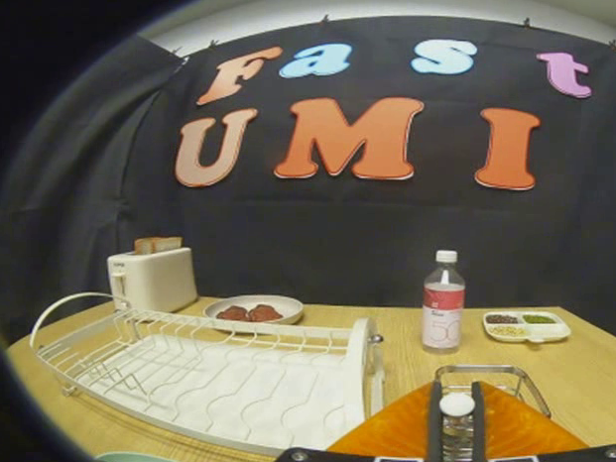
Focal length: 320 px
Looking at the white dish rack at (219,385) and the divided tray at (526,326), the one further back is the divided tray.
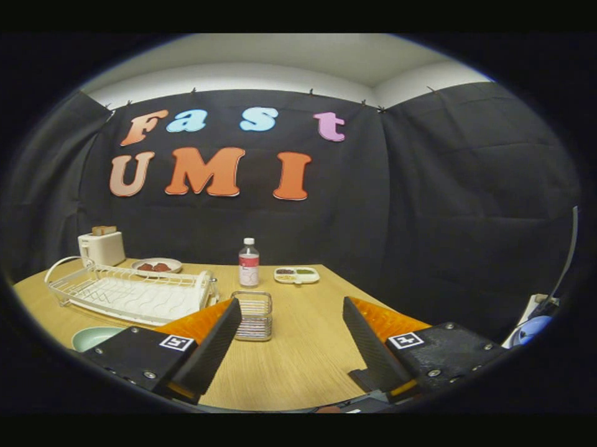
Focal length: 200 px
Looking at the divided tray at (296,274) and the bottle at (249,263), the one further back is the divided tray.
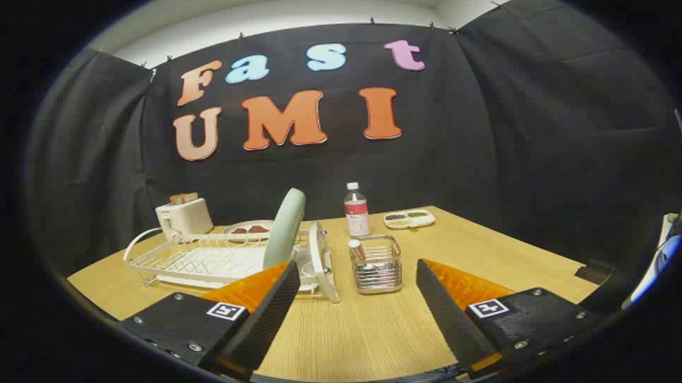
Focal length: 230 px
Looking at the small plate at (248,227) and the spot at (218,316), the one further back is the small plate at (248,227).
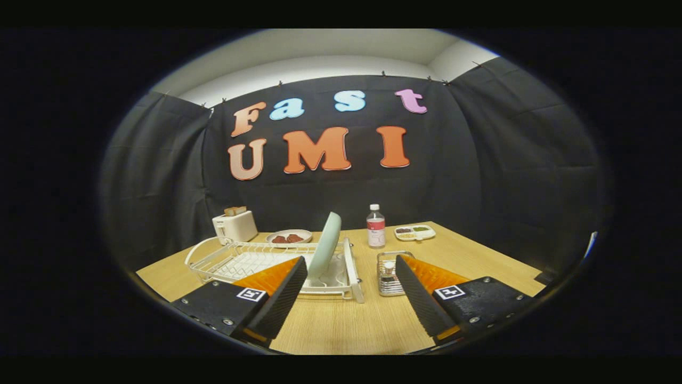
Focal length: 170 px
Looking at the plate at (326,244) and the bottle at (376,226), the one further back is the bottle.
